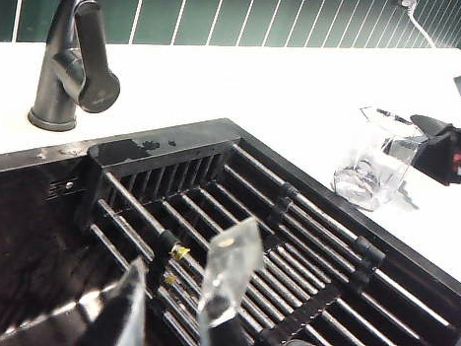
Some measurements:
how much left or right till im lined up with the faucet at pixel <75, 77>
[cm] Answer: Left: 11.9 centimetres
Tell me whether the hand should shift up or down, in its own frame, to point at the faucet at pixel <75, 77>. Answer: Down
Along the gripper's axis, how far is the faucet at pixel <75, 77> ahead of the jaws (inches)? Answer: 11.7 inches
